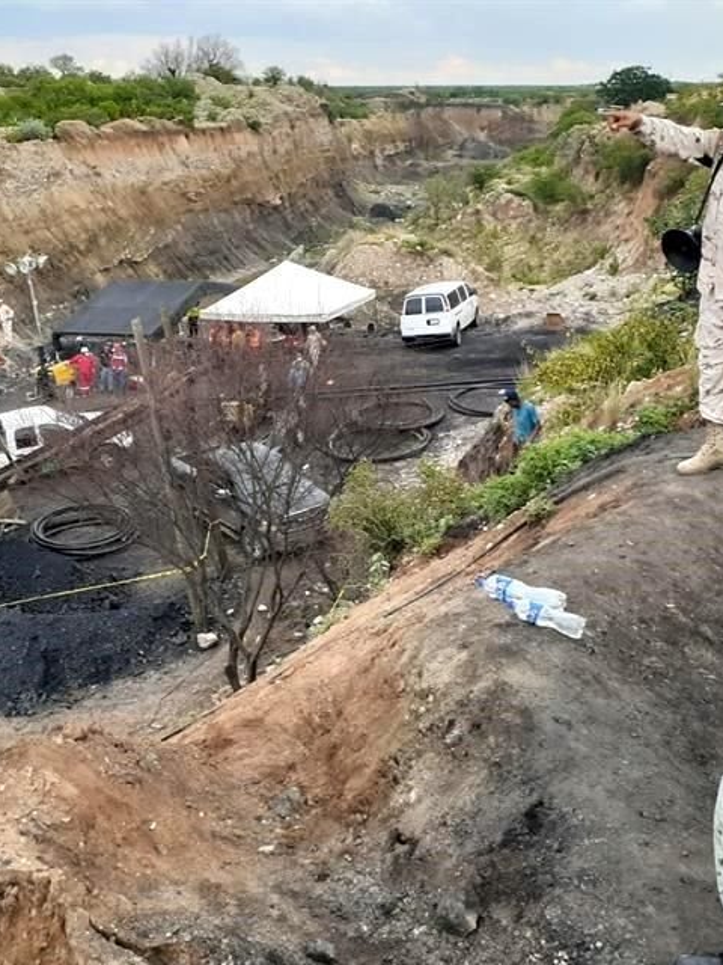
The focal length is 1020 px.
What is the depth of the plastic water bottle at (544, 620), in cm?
513.3
